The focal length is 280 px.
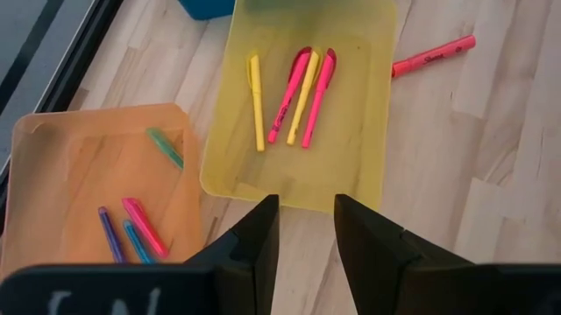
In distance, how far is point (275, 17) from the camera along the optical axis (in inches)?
15.56

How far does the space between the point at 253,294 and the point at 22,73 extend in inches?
71.09

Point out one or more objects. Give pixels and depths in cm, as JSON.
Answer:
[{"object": "orange bin", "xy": [44, 166], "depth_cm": 33.5}]

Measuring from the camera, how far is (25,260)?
31.3 centimetres

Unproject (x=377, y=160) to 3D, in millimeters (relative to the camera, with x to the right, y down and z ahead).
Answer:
(120, 0, 359)

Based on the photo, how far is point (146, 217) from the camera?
35.0 centimetres

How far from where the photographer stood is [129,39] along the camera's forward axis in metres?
0.394

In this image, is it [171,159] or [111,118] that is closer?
[111,118]

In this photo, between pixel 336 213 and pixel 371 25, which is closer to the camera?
pixel 336 213

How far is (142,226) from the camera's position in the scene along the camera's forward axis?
0.337 metres

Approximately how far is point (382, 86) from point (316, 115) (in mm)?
99

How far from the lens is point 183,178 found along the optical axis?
0.358 m

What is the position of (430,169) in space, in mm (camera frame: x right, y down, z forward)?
(187, 11, 357)

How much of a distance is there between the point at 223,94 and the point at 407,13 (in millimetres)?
280

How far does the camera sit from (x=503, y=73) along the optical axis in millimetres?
378

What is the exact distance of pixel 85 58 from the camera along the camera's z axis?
381 millimetres

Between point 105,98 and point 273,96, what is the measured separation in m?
0.227

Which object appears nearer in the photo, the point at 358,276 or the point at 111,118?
the point at 358,276
